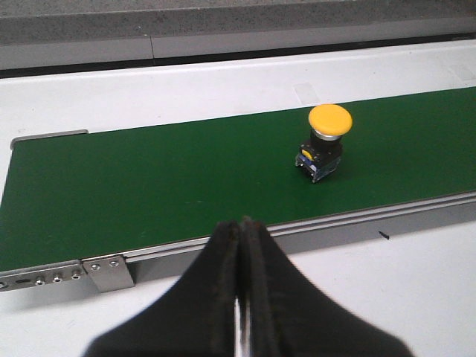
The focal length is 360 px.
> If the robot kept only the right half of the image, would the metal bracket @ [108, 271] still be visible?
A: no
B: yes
A
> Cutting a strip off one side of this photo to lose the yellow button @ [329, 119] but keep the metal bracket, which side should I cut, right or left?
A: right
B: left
A
